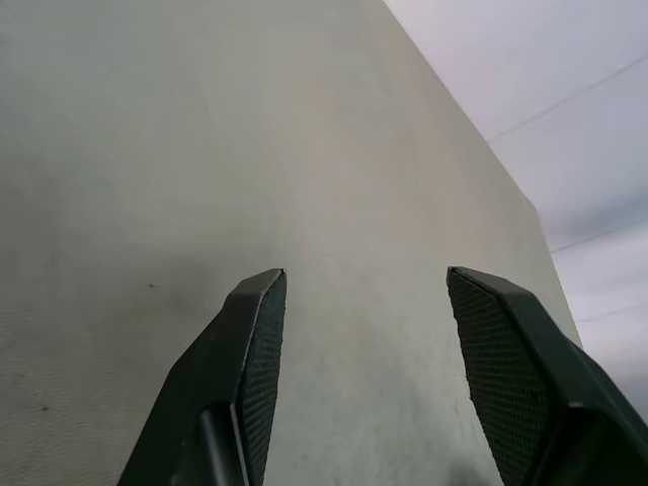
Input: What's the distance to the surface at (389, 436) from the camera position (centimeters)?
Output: 17.5 cm
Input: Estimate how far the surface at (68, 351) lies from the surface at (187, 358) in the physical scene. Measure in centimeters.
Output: 4.4 cm
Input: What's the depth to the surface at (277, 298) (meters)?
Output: 0.091 m
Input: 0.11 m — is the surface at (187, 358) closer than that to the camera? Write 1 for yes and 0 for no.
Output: 1
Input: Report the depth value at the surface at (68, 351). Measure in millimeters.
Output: 91 mm
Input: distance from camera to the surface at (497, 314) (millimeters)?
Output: 75 mm
